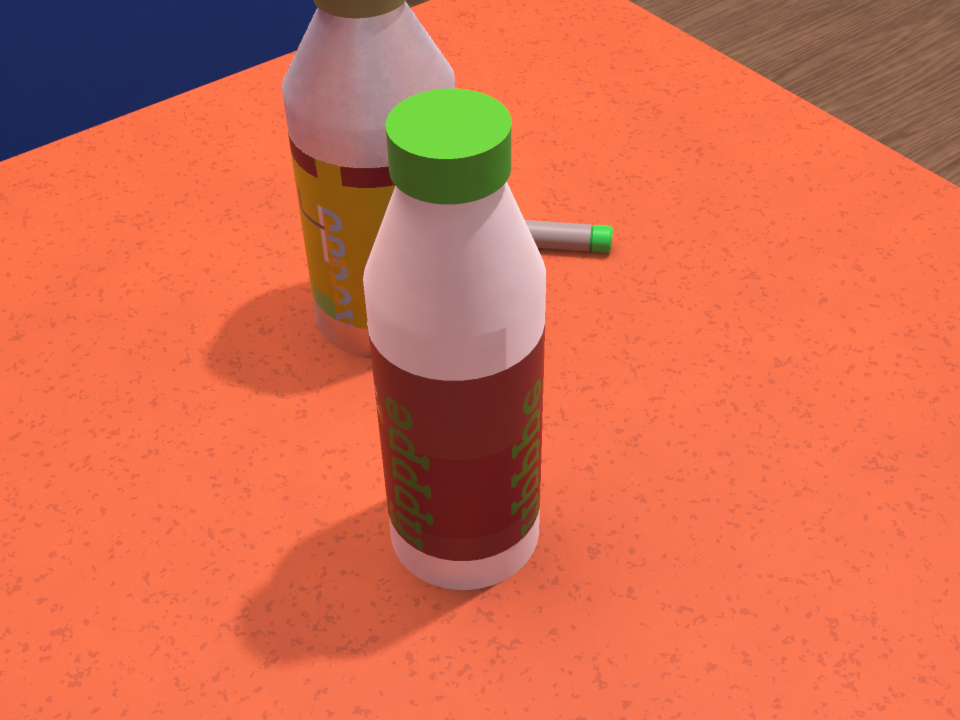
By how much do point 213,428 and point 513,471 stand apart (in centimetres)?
13.3

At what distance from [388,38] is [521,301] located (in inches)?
4.61

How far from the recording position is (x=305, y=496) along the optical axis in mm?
411

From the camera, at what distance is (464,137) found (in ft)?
0.942

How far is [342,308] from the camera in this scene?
445 millimetres

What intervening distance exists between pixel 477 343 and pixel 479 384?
0.015 m

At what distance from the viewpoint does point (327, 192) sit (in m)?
0.409

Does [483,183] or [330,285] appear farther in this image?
[330,285]

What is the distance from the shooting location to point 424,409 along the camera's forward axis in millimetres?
328

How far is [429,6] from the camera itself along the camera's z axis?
2.130 feet

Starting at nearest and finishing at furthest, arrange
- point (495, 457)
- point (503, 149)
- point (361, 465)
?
point (503, 149) < point (495, 457) < point (361, 465)

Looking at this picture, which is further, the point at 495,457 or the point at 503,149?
the point at 495,457

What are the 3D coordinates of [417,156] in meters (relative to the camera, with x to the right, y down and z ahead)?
(-0.014, -0.047, 0.283)

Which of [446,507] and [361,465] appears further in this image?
[361,465]

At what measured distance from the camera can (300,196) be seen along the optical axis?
0.425m

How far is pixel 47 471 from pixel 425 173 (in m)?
0.209

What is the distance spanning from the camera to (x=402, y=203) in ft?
0.984

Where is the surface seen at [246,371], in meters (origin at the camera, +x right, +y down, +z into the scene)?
(-0.086, 0.004, 0.454)

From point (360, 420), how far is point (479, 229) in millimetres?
154

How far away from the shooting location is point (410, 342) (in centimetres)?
31.2

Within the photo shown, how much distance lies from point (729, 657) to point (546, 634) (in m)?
0.055

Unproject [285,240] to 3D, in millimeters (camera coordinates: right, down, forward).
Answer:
(-81, -50, 509)

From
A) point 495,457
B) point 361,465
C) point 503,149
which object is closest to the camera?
point 503,149
